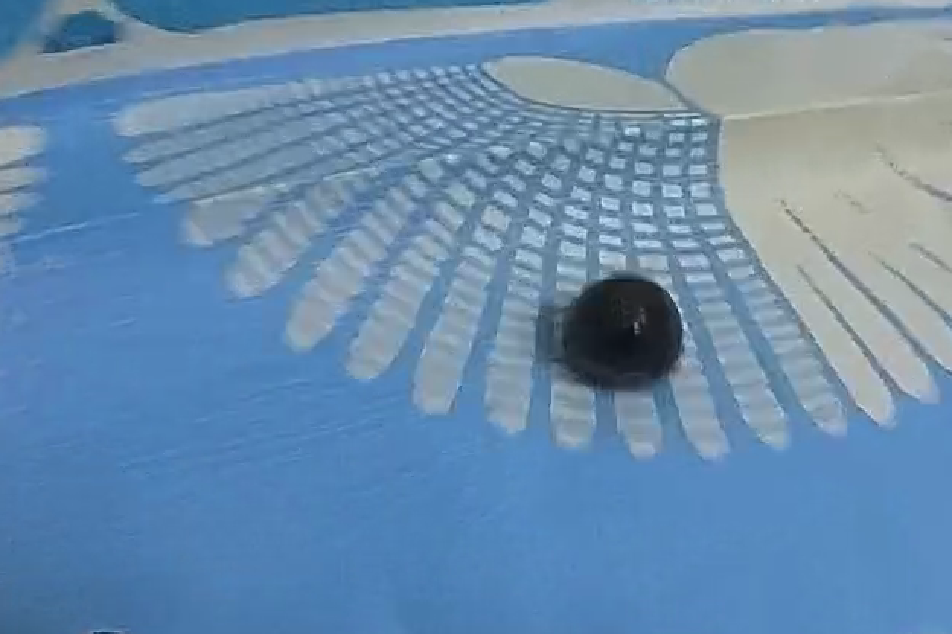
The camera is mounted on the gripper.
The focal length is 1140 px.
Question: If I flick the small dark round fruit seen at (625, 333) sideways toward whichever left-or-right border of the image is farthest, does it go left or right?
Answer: Left

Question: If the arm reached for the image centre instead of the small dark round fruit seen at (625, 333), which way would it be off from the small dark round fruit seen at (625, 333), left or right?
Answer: Left

